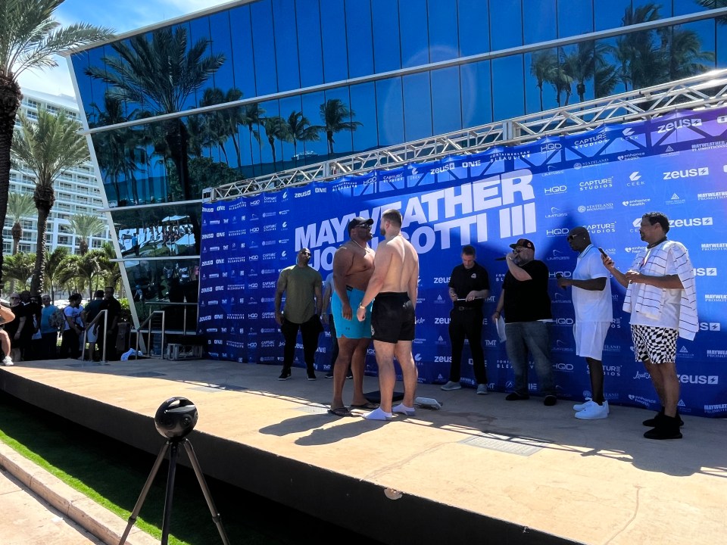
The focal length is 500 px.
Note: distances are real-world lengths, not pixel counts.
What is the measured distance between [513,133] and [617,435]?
3.68 metres

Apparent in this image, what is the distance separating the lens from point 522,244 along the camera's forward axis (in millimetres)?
5090

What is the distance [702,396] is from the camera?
4363 millimetres

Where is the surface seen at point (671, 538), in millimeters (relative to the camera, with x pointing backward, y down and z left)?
(-1962, 1046, -1210)

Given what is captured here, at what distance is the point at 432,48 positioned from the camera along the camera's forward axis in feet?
44.3

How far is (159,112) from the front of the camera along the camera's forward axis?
1694 cm

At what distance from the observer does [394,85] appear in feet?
45.9

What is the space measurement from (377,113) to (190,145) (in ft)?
21.5

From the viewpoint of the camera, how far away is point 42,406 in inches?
229

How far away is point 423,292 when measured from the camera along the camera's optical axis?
21.0 feet

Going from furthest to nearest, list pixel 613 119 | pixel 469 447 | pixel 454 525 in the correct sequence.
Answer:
pixel 613 119 > pixel 469 447 > pixel 454 525

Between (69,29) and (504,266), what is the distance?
14.5m

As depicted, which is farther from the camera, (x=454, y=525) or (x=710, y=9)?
(x=710, y=9)

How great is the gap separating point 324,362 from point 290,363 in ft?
3.47

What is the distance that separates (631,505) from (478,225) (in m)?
3.96

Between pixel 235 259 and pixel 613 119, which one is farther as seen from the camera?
pixel 235 259

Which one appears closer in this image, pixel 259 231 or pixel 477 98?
pixel 259 231

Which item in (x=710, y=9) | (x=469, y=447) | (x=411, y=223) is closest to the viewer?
(x=469, y=447)

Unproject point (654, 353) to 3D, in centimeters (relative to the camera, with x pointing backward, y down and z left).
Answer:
(-370, 60, -216)

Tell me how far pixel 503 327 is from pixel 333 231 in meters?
3.07

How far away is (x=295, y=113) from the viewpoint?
1511 cm

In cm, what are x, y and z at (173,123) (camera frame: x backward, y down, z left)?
(-1675, -499, 636)

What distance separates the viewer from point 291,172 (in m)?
9.29
